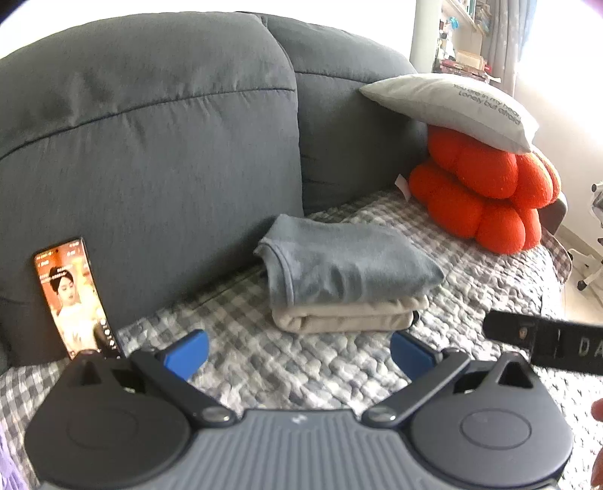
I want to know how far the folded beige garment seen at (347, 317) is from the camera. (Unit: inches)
14.1 inches.

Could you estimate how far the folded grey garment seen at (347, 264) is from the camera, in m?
0.340 metres.

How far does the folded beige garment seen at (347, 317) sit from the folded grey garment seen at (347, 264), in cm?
7.1 centimetres.

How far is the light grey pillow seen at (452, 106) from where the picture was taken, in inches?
16.8 inches.

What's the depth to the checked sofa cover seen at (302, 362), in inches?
13.3 inches.

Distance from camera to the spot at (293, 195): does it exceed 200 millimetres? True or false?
True.

